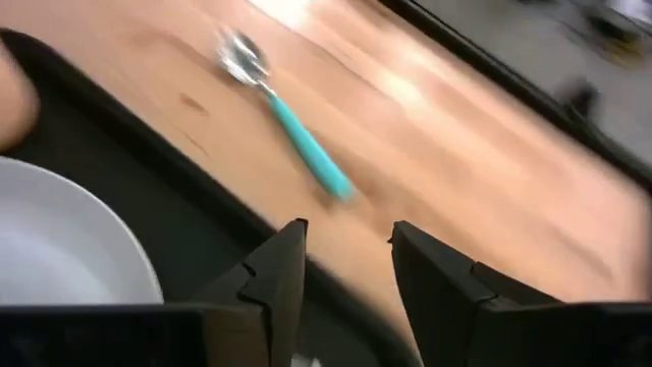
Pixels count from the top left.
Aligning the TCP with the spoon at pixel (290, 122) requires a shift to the left.
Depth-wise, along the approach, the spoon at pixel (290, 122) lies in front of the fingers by 209 mm.
